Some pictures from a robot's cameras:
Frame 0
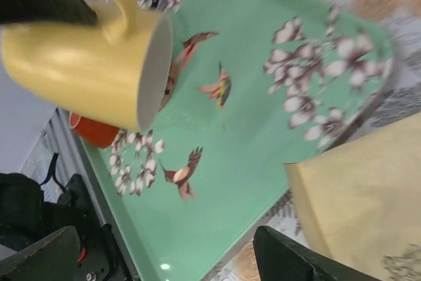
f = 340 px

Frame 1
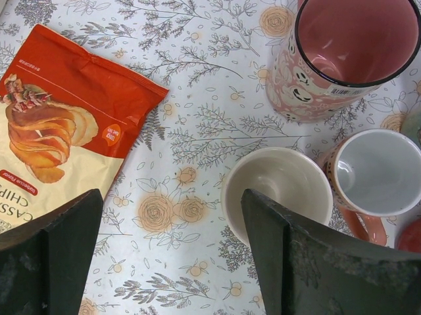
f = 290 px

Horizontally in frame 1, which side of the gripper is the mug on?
right

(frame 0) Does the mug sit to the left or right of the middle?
left

